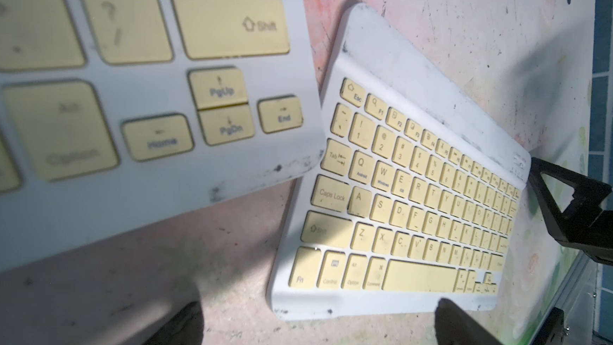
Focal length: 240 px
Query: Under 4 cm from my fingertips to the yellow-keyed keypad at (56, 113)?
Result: No.
